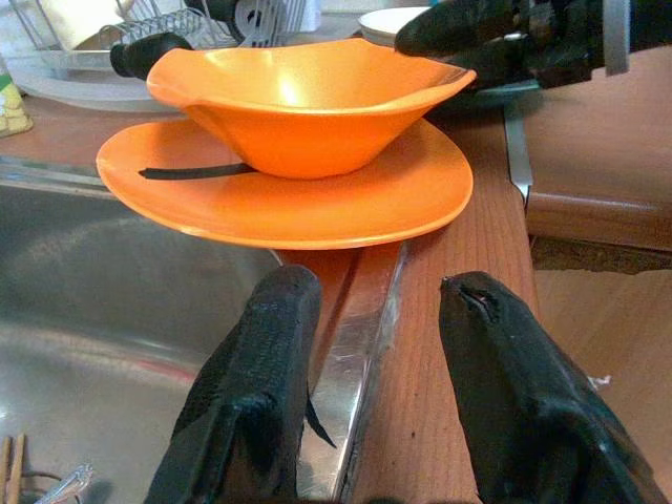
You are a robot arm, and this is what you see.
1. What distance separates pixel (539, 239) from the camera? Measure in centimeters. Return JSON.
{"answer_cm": 30.7}
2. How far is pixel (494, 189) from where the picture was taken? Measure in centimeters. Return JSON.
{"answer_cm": 26.7}
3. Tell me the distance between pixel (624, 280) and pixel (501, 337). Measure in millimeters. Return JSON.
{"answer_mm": 317}
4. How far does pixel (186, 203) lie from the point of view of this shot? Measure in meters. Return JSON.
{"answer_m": 0.223}
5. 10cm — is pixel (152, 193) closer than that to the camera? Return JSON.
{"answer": false}
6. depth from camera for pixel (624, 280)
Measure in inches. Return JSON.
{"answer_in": 12.8}
